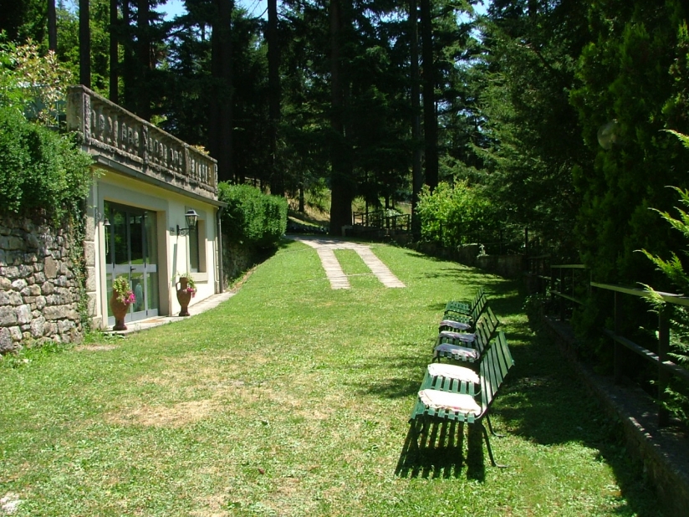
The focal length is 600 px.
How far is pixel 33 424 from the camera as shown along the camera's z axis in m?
4.99

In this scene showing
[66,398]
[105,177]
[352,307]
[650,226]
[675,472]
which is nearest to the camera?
[675,472]

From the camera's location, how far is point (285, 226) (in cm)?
2584

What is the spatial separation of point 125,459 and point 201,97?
73.7 feet

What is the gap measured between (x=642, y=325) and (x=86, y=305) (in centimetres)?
784

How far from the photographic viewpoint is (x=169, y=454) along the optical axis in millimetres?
4289

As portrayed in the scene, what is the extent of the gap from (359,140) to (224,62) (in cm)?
784

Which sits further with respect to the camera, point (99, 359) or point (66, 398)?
point (99, 359)

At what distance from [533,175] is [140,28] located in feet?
61.5

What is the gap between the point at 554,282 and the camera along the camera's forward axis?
8742 millimetres

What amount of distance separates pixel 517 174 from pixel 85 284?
7.76 metres

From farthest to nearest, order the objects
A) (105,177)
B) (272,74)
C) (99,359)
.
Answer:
(272,74), (105,177), (99,359)

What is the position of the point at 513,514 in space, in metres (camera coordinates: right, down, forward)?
(0.93, 1.41, 3.31)

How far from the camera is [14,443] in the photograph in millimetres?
4500

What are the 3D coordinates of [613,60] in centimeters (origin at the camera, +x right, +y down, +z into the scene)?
(240, -177, 540)

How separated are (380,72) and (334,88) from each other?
236cm

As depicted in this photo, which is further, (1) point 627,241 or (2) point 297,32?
(2) point 297,32

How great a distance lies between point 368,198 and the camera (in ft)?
109

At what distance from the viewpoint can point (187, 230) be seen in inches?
555

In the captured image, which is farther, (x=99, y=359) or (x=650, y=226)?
(x=99, y=359)

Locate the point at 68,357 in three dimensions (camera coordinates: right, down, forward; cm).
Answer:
(-358, 129, 784)

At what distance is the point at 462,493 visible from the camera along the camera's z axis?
11.8ft

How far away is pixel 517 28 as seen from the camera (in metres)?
8.94
